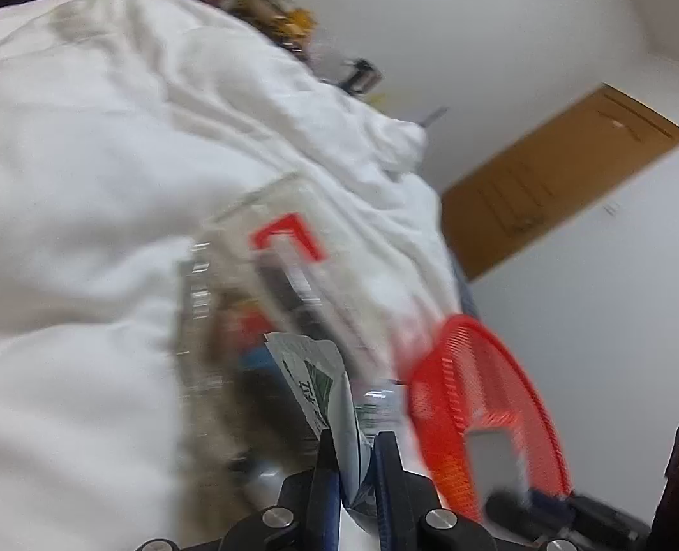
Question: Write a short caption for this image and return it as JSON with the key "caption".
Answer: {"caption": "A robot gripper holding a small packet near a red basket on white bedding"}

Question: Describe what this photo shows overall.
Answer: A black gripper holds a crumpled, pale packet with green markings above a bed or surface covered in rumpled white fabric. A clear bag or container with assorted items lies on the fabric, next to a red mesh basket. The view is tilted, with pale walls and a brown door in the background.

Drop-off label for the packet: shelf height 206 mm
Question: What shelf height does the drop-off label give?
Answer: The label gives a shelf height of 206 mm.

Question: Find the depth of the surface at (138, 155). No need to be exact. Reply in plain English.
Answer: Approximately 8 inches.

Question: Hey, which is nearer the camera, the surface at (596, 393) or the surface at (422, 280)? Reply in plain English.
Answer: The surface at (422, 280) is closest.

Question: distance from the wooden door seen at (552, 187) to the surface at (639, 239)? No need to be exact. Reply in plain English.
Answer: Straight line: 28 inches.

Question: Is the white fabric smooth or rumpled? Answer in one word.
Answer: Rumpled

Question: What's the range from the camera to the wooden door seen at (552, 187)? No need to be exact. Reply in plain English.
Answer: 84 inches or so.

